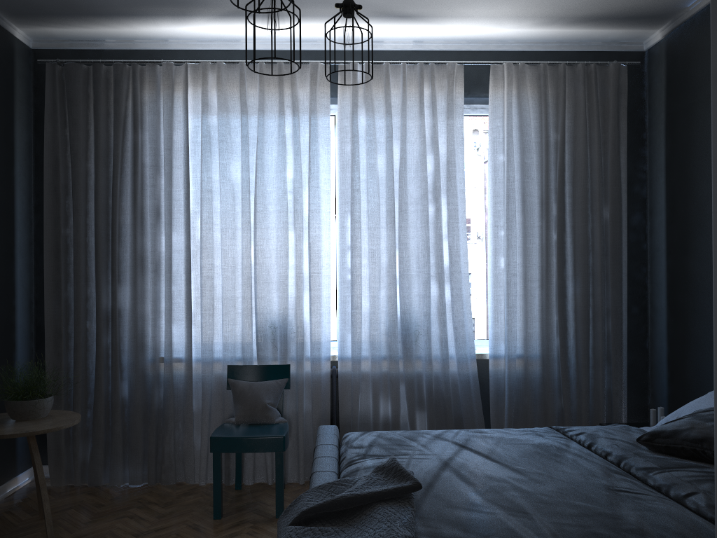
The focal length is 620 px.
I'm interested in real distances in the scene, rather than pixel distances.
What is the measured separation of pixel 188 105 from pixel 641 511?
11.5 ft

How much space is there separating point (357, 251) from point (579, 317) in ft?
5.08

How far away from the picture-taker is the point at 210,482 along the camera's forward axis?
4.09m

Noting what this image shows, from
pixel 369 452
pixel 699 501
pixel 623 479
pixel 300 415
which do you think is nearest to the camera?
pixel 699 501

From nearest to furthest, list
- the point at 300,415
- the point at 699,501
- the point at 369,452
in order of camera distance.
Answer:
1. the point at 699,501
2. the point at 369,452
3. the point at 300,415

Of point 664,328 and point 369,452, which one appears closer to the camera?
point 369,452

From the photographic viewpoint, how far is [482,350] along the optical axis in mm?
4347

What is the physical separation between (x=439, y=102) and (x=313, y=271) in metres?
1.41

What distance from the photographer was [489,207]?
416 centimetres

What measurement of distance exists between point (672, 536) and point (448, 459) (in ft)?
2.92

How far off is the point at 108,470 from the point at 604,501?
3.26m

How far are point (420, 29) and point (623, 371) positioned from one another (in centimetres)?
266

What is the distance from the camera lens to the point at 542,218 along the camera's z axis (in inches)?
164

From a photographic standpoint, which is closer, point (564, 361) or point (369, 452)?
point (369, 452)

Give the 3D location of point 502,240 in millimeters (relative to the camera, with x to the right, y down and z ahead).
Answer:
(961, -256, 4148)

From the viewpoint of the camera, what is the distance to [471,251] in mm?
4576

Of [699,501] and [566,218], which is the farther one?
[566,218]

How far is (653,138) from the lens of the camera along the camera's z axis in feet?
14.2

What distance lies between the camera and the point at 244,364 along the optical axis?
4059 millimetres

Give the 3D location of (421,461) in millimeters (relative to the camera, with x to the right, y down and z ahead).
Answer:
(246, 716, 2438)

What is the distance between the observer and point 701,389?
3777mm

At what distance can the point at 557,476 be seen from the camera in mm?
2279

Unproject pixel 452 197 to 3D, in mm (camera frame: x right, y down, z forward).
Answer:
(621, -534, 4091)
